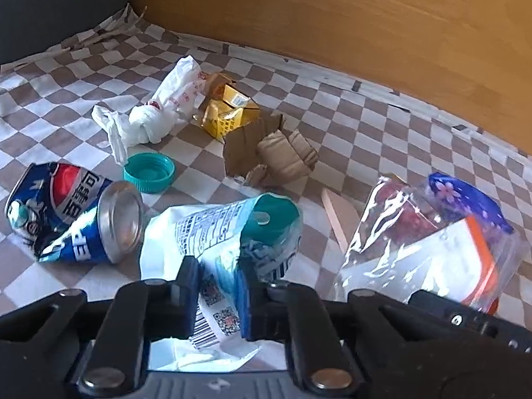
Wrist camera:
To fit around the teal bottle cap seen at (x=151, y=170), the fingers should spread 5 cm.
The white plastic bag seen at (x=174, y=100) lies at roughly 44 cm from the camera.
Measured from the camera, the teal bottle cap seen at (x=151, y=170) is 38 cm away.
